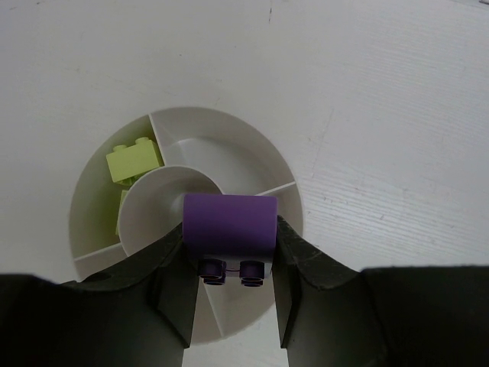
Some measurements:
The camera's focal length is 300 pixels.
Looking at this photo, which side of the yellow-green brick at pixel x=130, y=162 holds the purple lego at pixel x=228, y=228, right or left? -> right
If a horizontal line sweeps up the photo from its bottom edge, which would it touch first, the yellow-green brick at pixel x=130, y=162 or the purple lego at pixel x=228, y=228? -> the purple lego
If the image were displayed upside down on a monitor, which of the purple lego at pixel x=228, y=228 or the yellow-green brick at pixel x=130, y=162 would a viewer see further down the screen? -> the yellow-green brick
Which piece, left or right, would the purple lego at pixel x=228, y=228 land in if the picture were sliced top to bottom at a point between the yellow-green brick at pixel x=130, y=162 and the purple lego at pixel x=228, y=228? -> right
